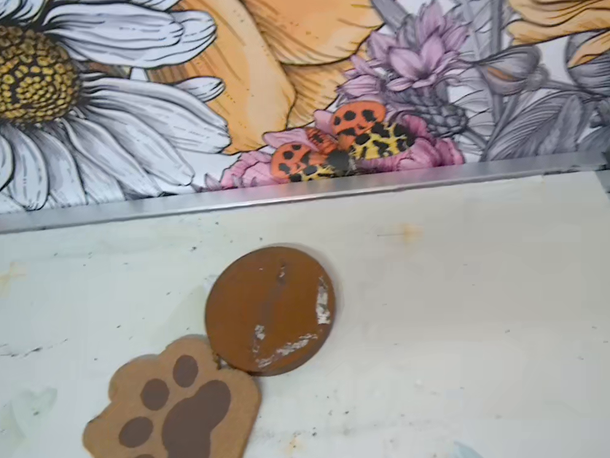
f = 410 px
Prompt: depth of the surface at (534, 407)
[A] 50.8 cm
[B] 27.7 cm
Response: B

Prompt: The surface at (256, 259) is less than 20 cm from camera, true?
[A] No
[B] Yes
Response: A

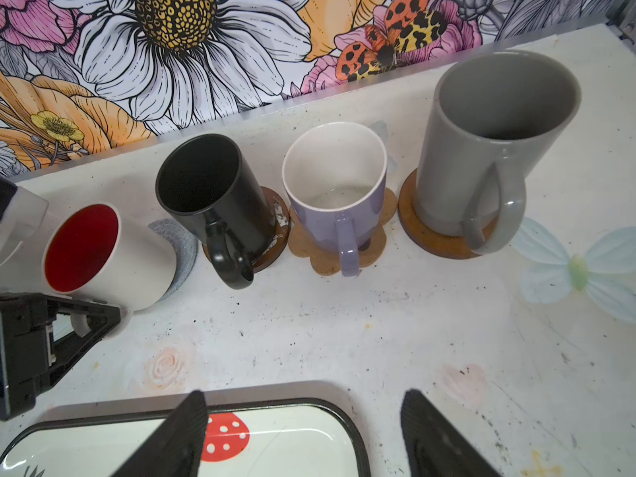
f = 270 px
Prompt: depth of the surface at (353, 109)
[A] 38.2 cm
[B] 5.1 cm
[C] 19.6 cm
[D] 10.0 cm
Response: A

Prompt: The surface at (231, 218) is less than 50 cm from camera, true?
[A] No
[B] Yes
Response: B

